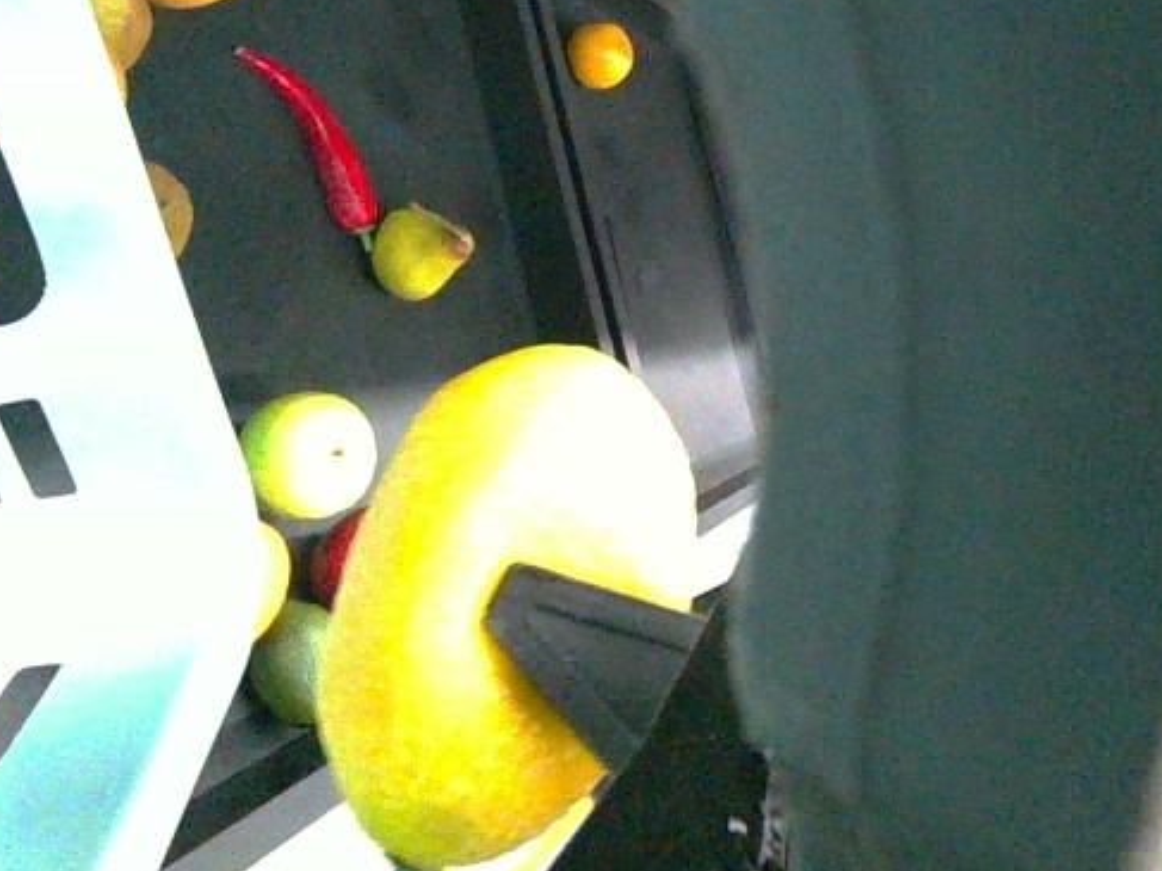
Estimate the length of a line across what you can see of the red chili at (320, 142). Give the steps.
Real size ≈ 13.9 cm
Edges: (270, 58), (371, 228)
Size in the image = √((371 - 270)² + (228 - 58)²) = 198 px
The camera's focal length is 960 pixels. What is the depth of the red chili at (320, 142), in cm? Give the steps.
Depth = focal length × real size / size in the image = 960 × 13.9 / 198 = 67.4 cm
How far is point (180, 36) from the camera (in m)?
0.630
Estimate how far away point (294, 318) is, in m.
0.657
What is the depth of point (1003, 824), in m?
0.063
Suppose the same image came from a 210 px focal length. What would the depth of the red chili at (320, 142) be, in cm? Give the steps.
Depth = focal length × real size / size in the image = 210 × 13.9 / 198 = 14.7 cm
